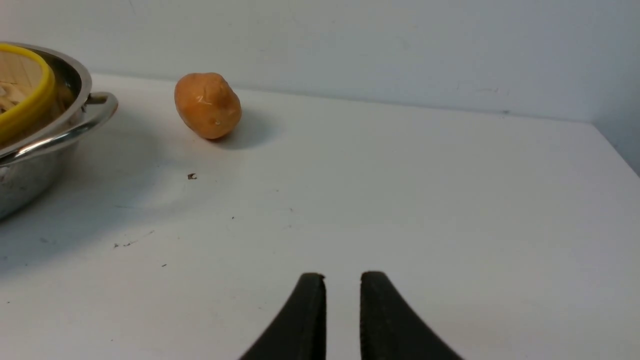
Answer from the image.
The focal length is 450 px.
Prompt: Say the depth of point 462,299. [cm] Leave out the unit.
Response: 31.9

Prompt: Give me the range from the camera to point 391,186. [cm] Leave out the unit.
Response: 42.6

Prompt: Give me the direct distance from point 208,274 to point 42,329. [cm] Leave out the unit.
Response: 10.4

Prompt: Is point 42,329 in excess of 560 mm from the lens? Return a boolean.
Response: false

